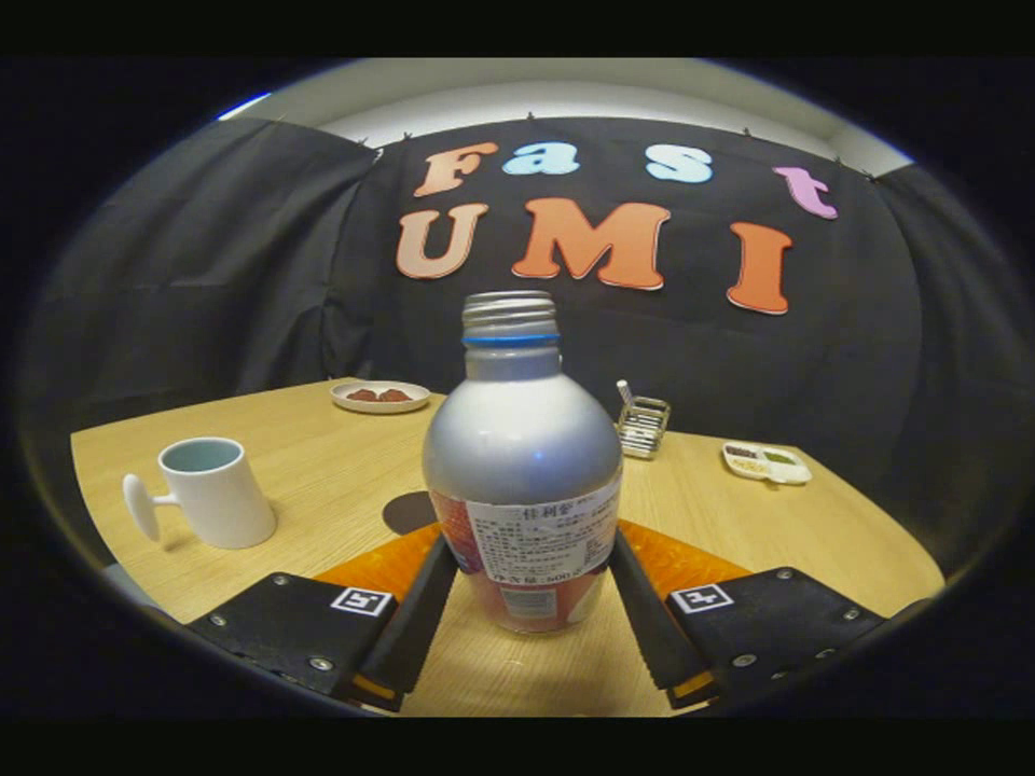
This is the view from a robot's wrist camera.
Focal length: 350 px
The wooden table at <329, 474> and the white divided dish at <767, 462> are 0.659 m apart.
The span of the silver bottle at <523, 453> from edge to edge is 0.061 m.
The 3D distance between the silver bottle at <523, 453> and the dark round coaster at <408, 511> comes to 0.284 m.
